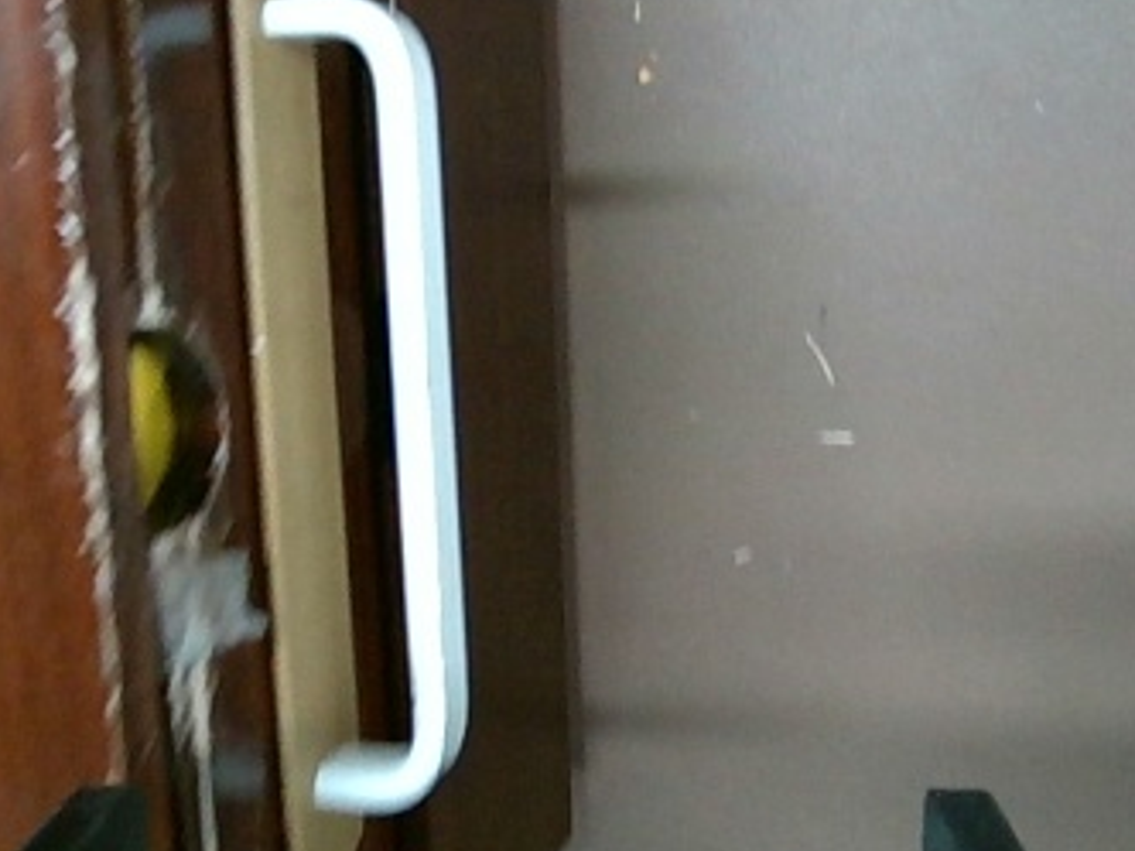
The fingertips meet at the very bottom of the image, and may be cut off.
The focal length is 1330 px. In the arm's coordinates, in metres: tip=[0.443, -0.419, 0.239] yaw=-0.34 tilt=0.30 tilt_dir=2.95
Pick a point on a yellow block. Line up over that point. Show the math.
Yellow block: at (155, 425)
Going straight down, the gripper lands at: (828, 418)
Offset right in the picture ≈ -0.088 m
Offset up in the picture ≈ 0.037 m
Picture right, in the arm's axes = (cos(yaw), sin(yaw)) = (cos(-0.34), sin(-0.34)) = (0.943, -0.333)
Picture up, in the arm's axes = (-sin(yaw), cos(yaw)) = (0.333, 0.943)
Move = offset right * picture right + offset up * picture up = -0.088 * (0.943, -0.333) + 0.037 * (0.333, 0.943) = (-0.071, 0.064) m
Target = tip + move = (0.443, -0.419) + (-0.071, 0.064) = (0.372, -0.355) m
Distance to move = sqrt((-0.071)^2 + 0.064^2) = 0.096 m
Lined up to begin with (within 0.02 m)? 0.096 >= 0.02, so no
